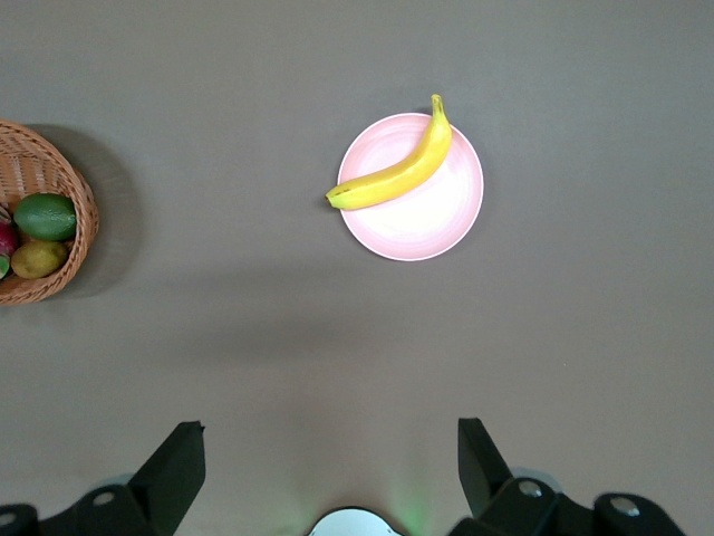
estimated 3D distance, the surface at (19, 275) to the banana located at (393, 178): 52 centimeters
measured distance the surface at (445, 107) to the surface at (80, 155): 52 centimeters
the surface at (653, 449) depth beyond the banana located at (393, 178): 11 centimeters
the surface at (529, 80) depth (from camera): 58 centimeters
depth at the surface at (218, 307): 65 centimeters
